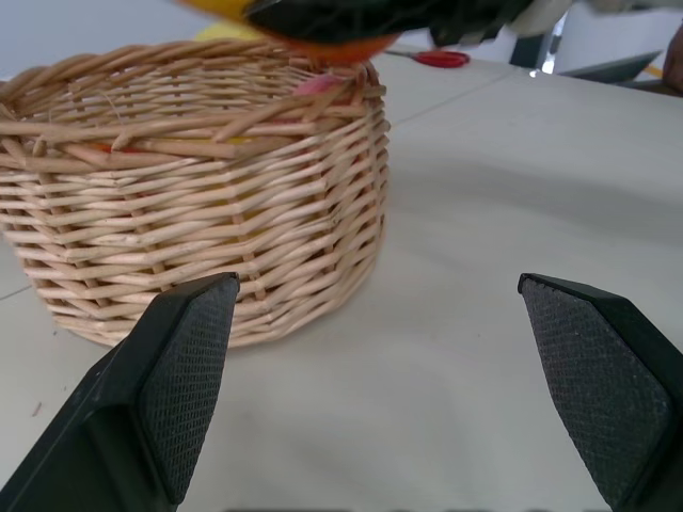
Of the two, the spot at pixel (203, 324) and the spot at pixel (322, 435), the one nearest the camera is the spot at pixel (203, 324).
The depth of the basket wall at pixel (203, 203) is 5.9 inches.
When the spot at pixel (351, 86) and the spot at pixel (180, 354) are compared by camera distance, the farther is the spot at pixel (351, 86).
Seen from the camera, the spot at pixel (301, 164) lies at a depth of 6.3 inches.
Judging by eye, the spot at pixel (179, 137) is 5.5 inches from the camera.
In this image, the depth of the spot at pixel (72, 102) is roughly 9.5 inches.
From the spot at pixel (301, 164) to the basket wall at pixel (203, 203) it is 1.5 inches.
